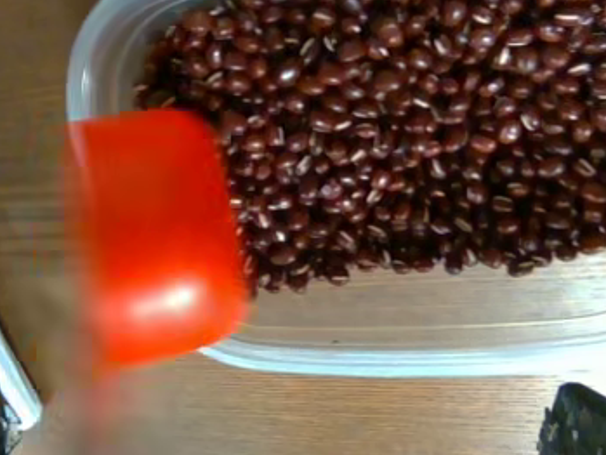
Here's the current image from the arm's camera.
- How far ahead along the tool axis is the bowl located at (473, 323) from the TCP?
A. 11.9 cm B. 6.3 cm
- A
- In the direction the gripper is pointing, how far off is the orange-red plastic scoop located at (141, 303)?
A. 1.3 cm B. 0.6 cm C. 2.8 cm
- C
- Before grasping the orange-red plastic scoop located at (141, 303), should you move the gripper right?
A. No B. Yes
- A
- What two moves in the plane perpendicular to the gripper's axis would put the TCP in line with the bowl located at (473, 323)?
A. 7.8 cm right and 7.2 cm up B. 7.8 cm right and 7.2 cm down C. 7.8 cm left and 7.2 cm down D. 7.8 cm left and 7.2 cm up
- B
